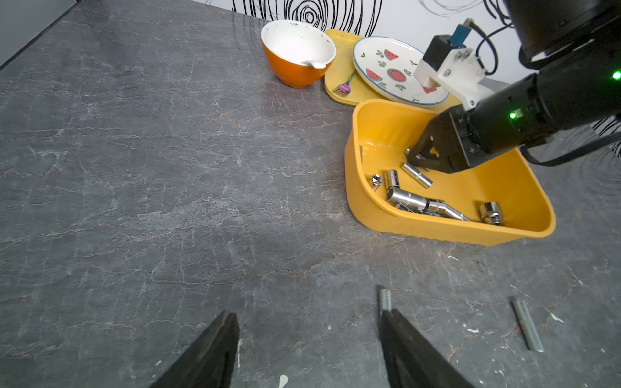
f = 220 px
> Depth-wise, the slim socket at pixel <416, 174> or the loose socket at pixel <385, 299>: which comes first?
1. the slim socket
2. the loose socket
2
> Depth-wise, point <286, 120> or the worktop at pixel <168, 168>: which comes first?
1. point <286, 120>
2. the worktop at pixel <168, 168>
2
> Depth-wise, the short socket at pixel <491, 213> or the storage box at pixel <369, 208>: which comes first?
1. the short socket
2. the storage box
2
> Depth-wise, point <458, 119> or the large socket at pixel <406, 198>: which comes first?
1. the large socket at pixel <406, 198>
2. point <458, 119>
2
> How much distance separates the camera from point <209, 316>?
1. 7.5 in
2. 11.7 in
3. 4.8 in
1
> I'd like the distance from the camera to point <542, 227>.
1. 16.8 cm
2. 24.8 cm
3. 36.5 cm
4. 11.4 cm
2
